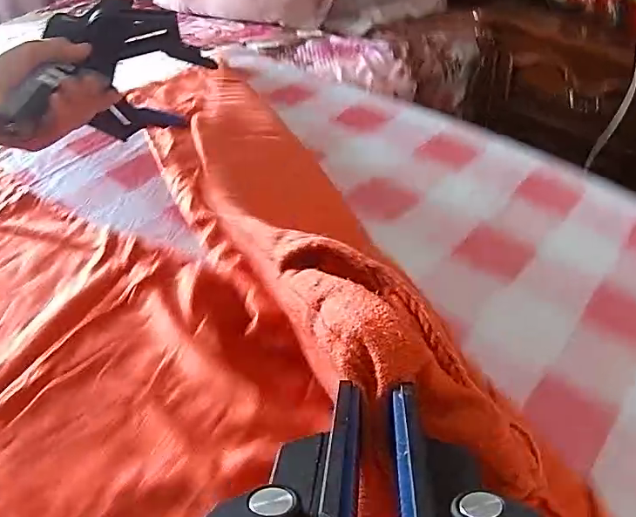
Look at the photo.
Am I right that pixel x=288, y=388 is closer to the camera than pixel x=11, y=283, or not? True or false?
True.
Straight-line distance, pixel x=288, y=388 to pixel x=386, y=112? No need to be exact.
400 mm.
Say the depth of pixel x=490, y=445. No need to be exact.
143 mm.
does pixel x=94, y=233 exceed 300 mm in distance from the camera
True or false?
True.
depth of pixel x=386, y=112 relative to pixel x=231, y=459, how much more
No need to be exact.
339 mm.
